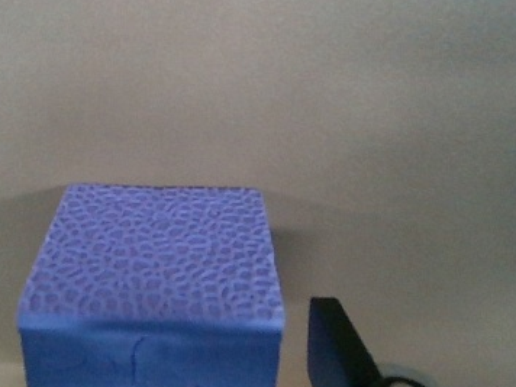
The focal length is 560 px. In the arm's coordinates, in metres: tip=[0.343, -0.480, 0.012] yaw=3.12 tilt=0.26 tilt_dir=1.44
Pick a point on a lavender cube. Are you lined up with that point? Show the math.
Lavender cube: at (151, 313)
Spot straight below the gripper: (144, 326)
Offset right in the image: about 0.006 m
Offset up in the image: about 0.034 m
Image right, in the arm's axes = (cos(yaw), sin(yaw)) = (cos(3.12), sin(3.12)) = (-1.000, 0.022)
Image up, in the arm's axes = (-sin(yaw), cos(yaw)) = (-0.022, -1.000)
Move = offset right * image right + offset up * image up = 0.006 * (-1.000, 0.022) + 0.034 * (-0.022, -1.000) = (-0.007, -0.034) m
Goal = tip + move = (0.343, -0.480) + (-0.007, -0.034) = (0.336, -0.514) m
Length of the move = sqrt((-0.007)^2 + (-0.034)^2) = 0.035 m
Lined up (within 0.02 m)? 0.035 >= 0.02, so no
